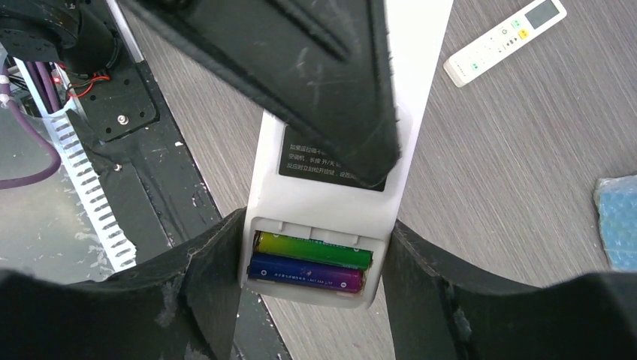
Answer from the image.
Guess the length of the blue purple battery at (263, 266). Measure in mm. ~41 mm
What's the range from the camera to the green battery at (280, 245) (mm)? ~115 mm
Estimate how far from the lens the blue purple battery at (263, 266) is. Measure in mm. ~117 mm
